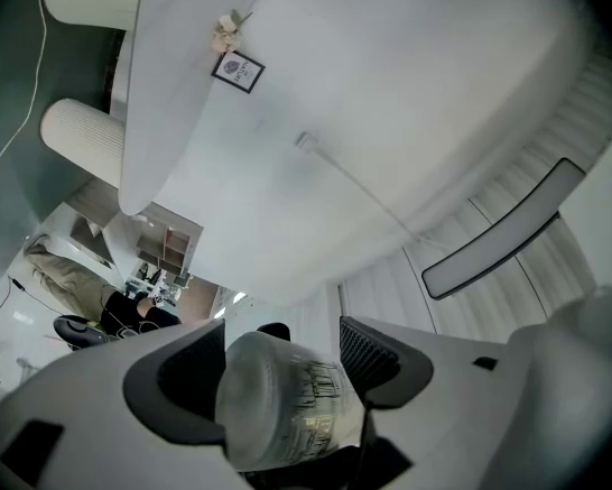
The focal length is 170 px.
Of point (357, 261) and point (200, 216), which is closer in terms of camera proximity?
point (200, 216)

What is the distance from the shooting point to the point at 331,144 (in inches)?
32.48

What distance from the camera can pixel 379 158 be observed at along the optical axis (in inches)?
34.96

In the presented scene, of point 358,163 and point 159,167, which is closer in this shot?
point 159,167

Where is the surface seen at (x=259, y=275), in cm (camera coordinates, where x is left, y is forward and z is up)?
(51.0, 180.6, -33.9)

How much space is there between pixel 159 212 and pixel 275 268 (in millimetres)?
1175

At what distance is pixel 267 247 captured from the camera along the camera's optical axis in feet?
4.760

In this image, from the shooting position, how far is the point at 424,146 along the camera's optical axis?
0.816 meters

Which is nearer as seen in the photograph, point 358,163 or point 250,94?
point 250,94

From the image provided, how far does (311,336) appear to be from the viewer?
6.358ft

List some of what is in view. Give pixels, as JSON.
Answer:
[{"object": "small frosted bottle", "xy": [287, 404]}]

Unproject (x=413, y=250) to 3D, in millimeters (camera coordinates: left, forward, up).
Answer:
(-949, 1388, -56)

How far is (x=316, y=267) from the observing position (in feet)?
5.576

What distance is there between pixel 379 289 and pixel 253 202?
1.326 metres

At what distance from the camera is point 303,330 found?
2.102 metres

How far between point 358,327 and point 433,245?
1539 mm

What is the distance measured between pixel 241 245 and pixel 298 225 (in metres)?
0.556

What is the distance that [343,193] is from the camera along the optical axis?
1.067 m
